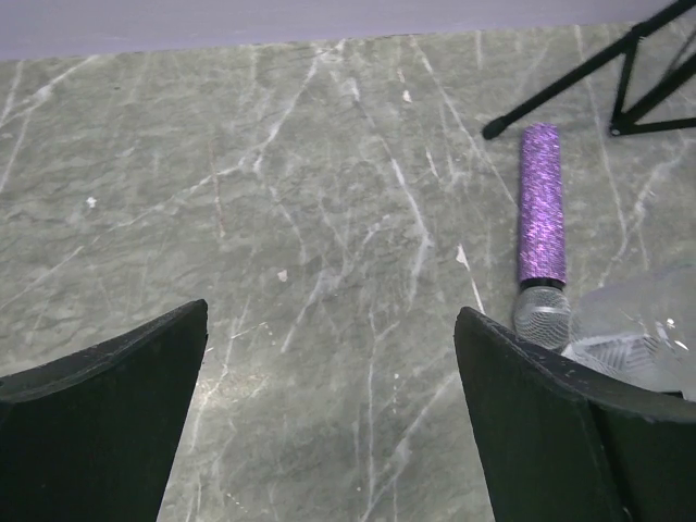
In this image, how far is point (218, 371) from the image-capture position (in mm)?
353

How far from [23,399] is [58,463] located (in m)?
0.01

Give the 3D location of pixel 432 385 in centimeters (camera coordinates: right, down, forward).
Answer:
(7.6, 10.8, 37.8)

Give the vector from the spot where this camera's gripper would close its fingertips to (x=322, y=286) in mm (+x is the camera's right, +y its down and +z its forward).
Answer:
(-16, 3, 242)

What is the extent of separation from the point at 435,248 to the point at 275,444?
231 millimetres

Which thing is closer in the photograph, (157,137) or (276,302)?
(276,302)

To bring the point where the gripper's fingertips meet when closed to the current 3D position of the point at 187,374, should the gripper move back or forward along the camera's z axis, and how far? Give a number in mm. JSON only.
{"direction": "back", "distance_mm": 18}

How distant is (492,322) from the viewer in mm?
124

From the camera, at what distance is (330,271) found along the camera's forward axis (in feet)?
1.30

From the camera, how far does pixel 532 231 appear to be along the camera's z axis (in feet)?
1.36

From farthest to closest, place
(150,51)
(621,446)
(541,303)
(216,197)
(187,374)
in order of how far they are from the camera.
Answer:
(150,51), (216,197), (541,303), (187,374), (621,446)

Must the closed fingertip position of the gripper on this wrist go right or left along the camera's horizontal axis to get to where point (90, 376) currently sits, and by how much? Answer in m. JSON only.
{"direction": "left", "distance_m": 0.044}

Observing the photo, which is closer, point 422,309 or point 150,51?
point 422,309

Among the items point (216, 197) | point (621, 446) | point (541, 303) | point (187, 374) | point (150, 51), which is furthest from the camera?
point (150, 51)

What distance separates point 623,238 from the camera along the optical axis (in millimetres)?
464

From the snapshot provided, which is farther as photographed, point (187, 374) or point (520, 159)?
point (520, 159)

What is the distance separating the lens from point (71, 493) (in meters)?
0.08

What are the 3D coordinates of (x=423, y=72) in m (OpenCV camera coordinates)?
(0.090, -0.224, 0.496)

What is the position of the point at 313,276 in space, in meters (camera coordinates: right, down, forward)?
(-0.030, 0.012, 0.393)

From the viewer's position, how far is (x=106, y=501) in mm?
89

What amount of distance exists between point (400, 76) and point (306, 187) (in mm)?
185

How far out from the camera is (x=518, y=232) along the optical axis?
0.44m

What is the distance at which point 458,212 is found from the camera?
0.44 m

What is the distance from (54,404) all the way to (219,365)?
294mm

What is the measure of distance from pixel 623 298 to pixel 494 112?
319 millimetres

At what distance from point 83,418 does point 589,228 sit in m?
0.50

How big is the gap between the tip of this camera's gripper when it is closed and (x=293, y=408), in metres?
0.23
